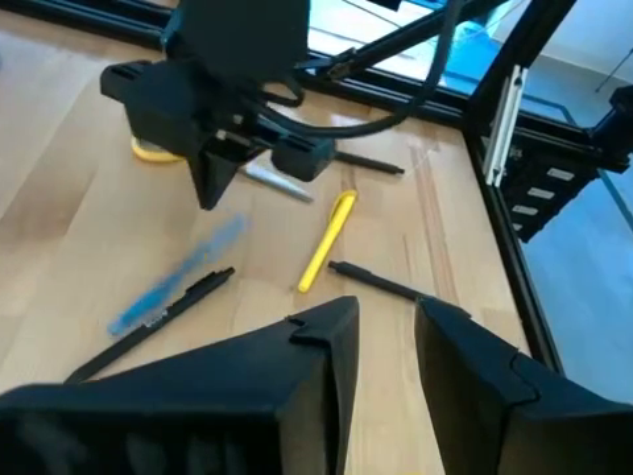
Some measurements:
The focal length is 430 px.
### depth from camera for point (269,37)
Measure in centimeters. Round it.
About 22 cm

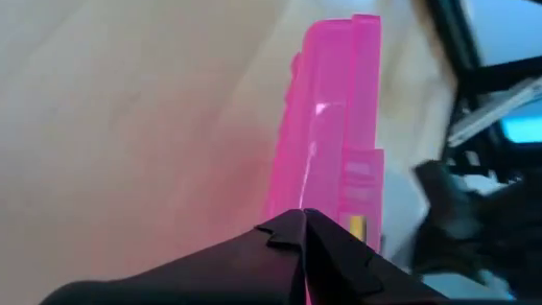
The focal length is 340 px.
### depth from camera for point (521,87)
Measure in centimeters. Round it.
About 49 cm

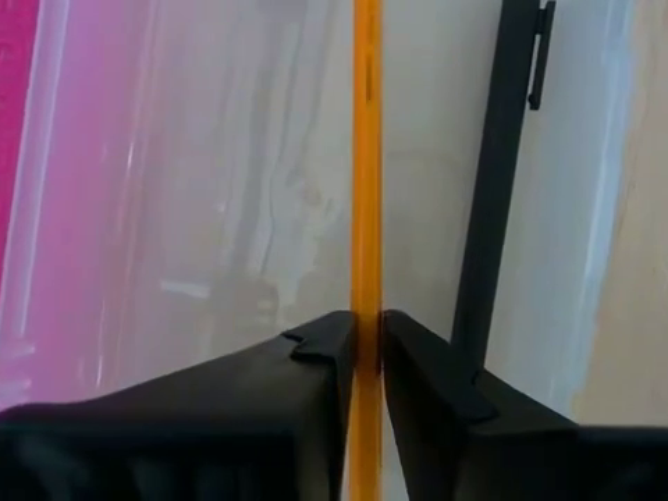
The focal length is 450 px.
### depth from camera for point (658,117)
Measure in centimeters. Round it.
About 13 cm

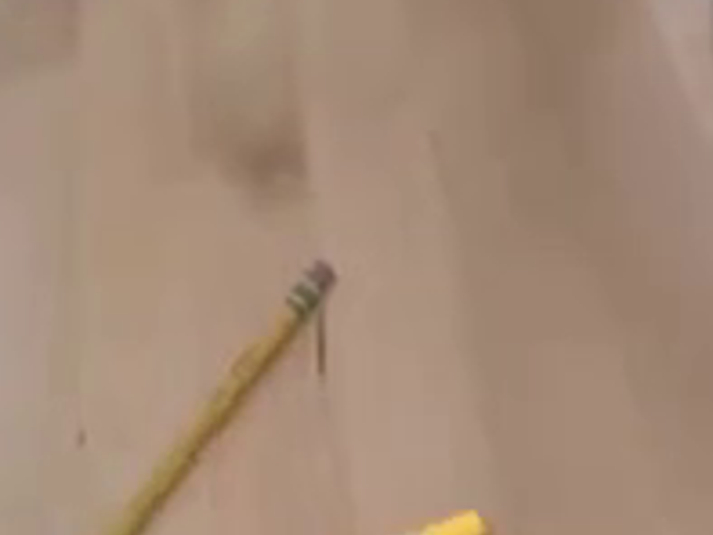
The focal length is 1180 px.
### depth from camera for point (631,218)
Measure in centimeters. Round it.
About 39 cm

